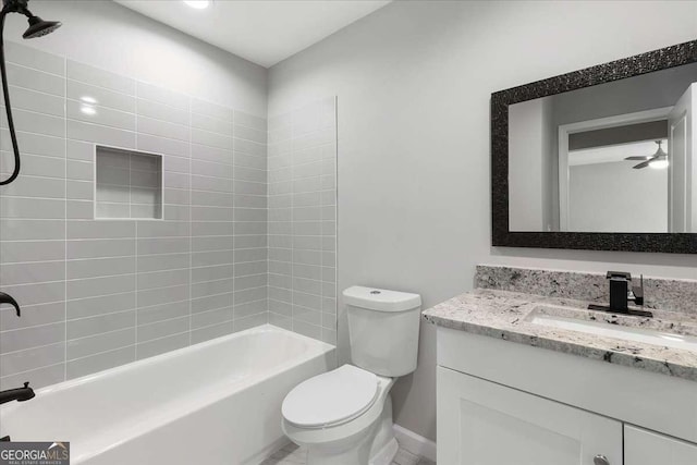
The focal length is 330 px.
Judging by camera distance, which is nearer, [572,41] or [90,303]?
[572,41]

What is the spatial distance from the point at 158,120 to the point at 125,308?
3.77 feet

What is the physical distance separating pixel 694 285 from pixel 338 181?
1698 millimetres

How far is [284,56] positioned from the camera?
2.42 metres

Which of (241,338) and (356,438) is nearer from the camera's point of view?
(356,438)

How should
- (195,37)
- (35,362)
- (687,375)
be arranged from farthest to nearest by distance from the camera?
(195,37)
(35,362)
(687,375)

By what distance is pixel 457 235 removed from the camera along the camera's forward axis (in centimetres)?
163

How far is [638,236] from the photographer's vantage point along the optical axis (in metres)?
1.18

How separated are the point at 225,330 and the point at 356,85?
1914 millimetres

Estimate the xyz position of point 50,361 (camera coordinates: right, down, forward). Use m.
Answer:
(-1.49, 0.64, 1.63)

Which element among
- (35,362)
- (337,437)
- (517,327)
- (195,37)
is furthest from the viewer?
(195,37)

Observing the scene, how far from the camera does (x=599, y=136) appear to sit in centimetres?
127

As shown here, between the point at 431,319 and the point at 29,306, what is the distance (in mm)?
1886

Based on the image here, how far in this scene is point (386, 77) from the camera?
189 centimetres

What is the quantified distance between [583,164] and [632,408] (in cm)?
90

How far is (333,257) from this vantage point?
2.17 metres

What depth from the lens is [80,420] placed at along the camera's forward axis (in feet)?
5.37

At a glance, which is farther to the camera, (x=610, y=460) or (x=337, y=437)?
(x=337, y=437)

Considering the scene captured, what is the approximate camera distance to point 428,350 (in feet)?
5.72

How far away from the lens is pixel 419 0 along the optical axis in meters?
1.74

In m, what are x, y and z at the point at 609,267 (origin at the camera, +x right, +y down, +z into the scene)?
(1.00, 0.13, 1.25)

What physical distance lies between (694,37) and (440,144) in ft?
3.04

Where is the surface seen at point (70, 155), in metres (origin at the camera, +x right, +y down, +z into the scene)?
(-1.44, -0.40, 1.68)
